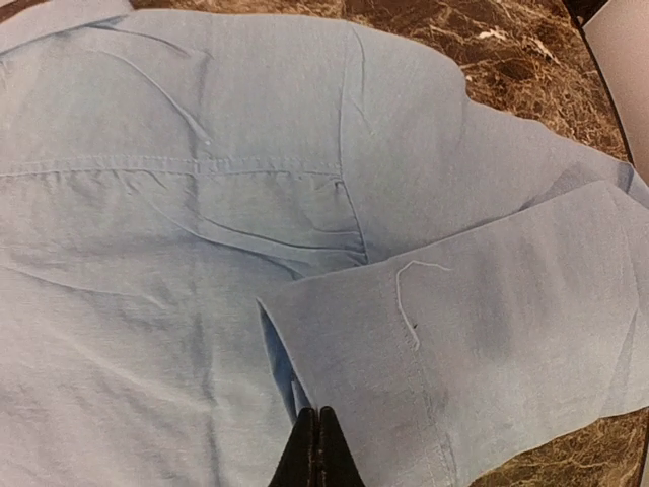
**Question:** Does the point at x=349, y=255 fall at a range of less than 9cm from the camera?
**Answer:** no

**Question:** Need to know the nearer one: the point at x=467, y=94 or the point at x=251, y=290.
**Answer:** the point at x=251, y=290

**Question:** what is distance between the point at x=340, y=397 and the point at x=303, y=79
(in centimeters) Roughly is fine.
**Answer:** 15cm

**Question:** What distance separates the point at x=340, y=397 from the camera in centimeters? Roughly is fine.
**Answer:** 14cm

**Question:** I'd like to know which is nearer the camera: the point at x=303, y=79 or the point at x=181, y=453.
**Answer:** the point at x=181, y=453

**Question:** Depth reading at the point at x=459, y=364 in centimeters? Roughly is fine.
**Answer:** 15cm

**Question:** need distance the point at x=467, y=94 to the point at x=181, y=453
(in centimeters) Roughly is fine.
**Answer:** 25cm

